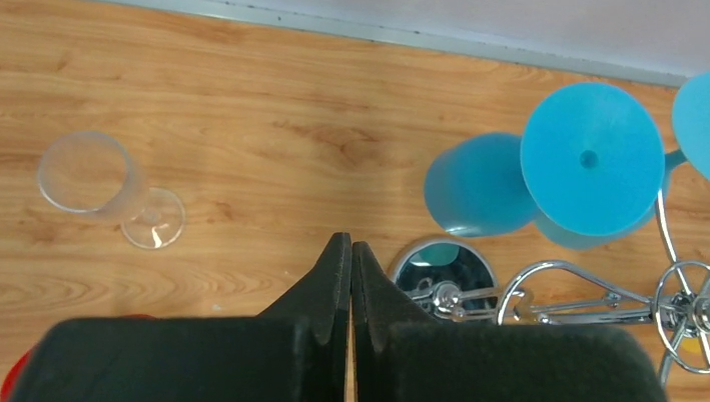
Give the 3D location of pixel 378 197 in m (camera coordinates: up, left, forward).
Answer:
(0.004, -0.028, 0.534)

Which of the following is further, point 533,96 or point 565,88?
point 533,96

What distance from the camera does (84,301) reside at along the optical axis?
439 millimetres

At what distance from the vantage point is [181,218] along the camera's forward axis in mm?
475

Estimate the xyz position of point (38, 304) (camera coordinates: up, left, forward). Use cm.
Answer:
(-10.4, 31.9, 42.9)

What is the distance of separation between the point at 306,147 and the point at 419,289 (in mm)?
215

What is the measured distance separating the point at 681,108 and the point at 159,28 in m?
0.521

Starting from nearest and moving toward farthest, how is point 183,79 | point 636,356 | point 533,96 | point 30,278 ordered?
point 636,356
point 30,278
point 183,79
point 533,96

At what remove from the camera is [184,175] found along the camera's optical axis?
1.593 feet

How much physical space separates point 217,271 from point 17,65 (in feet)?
1.042

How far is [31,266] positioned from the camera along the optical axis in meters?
0.434

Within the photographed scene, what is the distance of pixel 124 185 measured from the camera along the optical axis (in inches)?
10.93

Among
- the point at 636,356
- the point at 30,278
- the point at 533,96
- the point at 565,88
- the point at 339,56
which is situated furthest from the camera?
the point at 533,96

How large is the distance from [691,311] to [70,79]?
0.587 m

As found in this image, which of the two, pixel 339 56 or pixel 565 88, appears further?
pixel 339 56

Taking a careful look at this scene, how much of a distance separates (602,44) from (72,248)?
74.0 centimetres

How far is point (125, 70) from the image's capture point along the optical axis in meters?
0.492

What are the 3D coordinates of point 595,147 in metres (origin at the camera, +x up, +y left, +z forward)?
(0.026, -0.118, 0.212)

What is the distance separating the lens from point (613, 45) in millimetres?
633

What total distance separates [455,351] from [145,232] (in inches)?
19.25

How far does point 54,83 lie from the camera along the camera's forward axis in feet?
1.546

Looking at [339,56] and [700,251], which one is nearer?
[339,56]

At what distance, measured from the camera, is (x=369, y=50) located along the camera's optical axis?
0.569m
